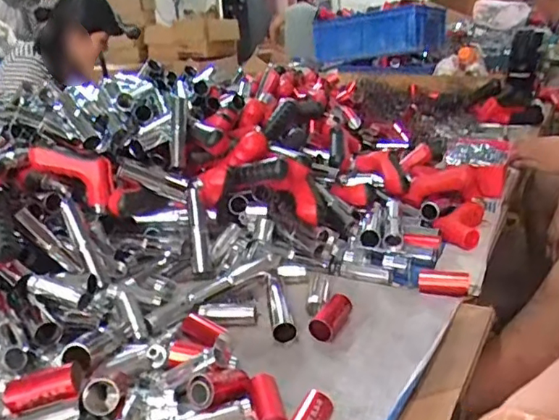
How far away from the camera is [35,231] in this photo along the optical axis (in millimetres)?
714

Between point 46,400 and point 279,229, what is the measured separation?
0.422 metres

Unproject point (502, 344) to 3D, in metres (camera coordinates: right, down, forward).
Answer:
(0.337, 0.203, 0.824)

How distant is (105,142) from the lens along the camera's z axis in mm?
821

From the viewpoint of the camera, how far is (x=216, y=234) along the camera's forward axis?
83.3 centimetres

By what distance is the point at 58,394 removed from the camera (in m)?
0.474

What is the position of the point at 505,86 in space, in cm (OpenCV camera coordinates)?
(60.3, -32.9, 145.5)

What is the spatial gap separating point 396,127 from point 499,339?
0.627m

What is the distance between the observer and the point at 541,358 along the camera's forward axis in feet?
2.680

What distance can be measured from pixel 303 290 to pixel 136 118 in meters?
0.394

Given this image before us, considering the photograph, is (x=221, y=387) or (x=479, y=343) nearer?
(x=221, y=387)

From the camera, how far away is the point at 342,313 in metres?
0.652

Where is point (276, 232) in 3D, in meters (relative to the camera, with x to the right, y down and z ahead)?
(-0.005, 0.035, 0.829)

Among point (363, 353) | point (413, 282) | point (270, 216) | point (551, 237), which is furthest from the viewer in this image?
point (551, 237)

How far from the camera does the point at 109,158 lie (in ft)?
2.576

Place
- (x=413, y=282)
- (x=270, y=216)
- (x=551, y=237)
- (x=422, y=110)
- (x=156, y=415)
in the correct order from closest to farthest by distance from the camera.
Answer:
(x=156, y=415) < (x=413, y=282) < (x=270, y=216) < (x=551, y=237) < (x=422, y=110)

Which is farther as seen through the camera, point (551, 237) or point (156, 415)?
point (551, 237)

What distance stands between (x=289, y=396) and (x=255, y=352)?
0.263ft

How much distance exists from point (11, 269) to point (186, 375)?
0.955 ft

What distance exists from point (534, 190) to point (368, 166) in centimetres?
47.6

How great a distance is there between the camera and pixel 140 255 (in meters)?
0.785

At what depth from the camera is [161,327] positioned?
647 millimetres

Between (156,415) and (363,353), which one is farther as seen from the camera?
(363,353)
